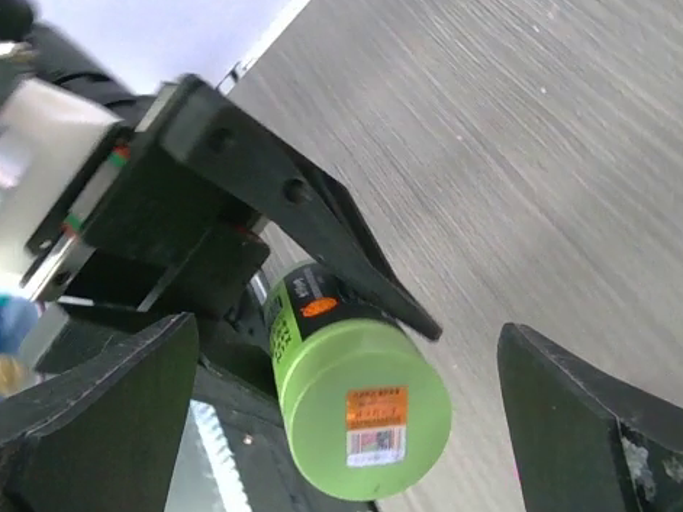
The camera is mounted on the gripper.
The surface at [432, 502] vs the surface at [545, 477]: how much deeper into the scene is the first (metres)? Format: JSON
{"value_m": 0.32}
dist the surface at [432, 502] to the surface at [129, 476] (metres)? Format: JSON
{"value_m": 0.36}
Which lies at a shorter distance from the camera: the surface at [443, 300] or the surface at [580, 493]? Format: JSON
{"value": "surface at [580, 493]"}
